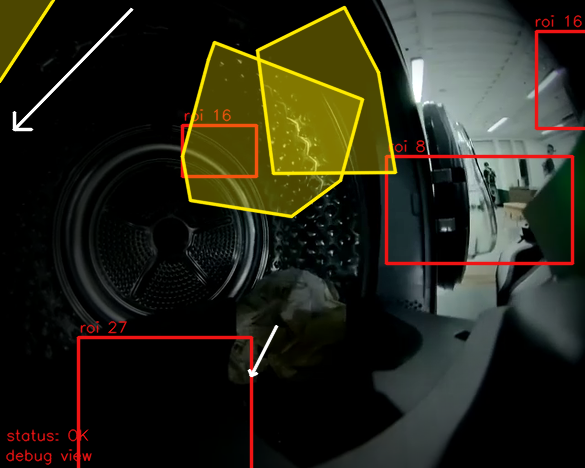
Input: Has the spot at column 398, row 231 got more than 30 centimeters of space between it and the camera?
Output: no
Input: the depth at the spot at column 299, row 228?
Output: roughly 38 centimeters
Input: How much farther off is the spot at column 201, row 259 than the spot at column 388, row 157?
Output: roughly 19 centimeters
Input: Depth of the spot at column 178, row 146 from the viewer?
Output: roughly 27 centimeters
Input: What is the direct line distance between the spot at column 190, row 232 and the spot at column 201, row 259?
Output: roughly 8 centimeters
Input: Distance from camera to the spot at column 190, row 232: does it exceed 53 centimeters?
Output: no
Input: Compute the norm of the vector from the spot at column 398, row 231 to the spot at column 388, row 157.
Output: roughly 10 centimeters
